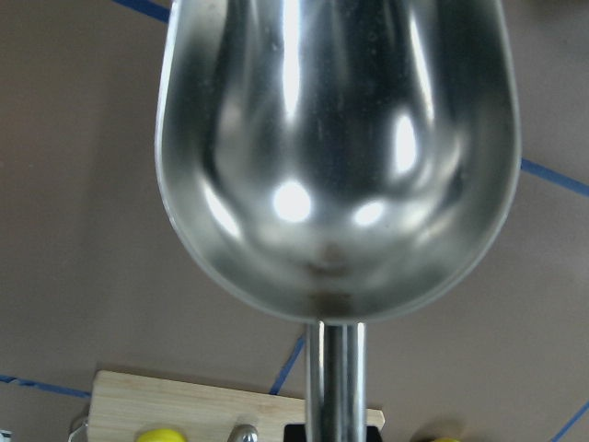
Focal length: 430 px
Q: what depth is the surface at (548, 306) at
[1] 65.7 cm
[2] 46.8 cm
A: 2
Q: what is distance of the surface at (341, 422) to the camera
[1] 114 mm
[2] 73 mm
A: 1
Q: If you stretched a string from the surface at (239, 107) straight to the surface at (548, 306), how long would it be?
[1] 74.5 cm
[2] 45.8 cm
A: 2
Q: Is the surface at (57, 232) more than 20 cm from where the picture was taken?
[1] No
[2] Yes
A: 2
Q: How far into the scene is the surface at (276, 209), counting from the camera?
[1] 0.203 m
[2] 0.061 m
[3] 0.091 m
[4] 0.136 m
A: 4
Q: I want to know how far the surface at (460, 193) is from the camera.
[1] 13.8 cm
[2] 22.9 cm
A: 1
